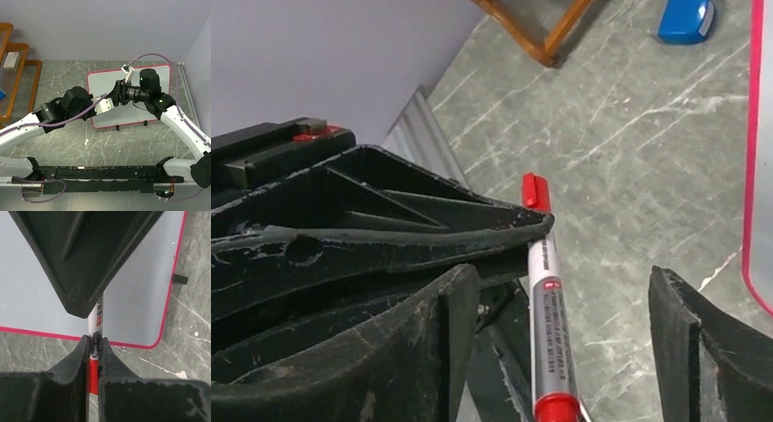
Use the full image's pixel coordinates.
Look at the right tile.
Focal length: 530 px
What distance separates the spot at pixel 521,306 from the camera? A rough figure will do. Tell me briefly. 54cm.
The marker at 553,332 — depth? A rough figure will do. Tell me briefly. Maybe 14cm.
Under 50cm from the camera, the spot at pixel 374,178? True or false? True
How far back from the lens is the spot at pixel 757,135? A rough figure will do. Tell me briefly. 24cm from the camera.
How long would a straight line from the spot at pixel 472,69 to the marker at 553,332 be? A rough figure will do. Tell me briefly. Estimated: 63cm.
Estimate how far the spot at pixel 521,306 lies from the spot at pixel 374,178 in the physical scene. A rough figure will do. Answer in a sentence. I get 36cm.
